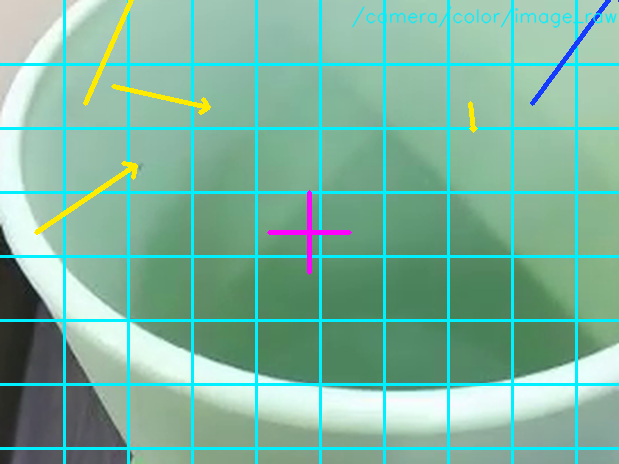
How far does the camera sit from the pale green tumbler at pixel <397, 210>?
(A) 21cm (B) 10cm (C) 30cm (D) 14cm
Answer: D
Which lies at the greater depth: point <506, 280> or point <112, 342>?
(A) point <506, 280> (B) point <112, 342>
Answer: A
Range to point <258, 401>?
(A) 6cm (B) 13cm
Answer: A
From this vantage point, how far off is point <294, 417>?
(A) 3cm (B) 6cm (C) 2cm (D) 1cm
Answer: B
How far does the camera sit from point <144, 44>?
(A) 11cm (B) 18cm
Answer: A
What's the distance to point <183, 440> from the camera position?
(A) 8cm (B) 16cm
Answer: A
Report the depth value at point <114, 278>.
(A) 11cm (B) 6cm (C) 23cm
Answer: A
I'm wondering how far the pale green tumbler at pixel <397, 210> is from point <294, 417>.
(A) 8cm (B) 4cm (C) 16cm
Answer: A
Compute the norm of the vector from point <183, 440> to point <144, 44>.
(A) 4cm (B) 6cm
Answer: B
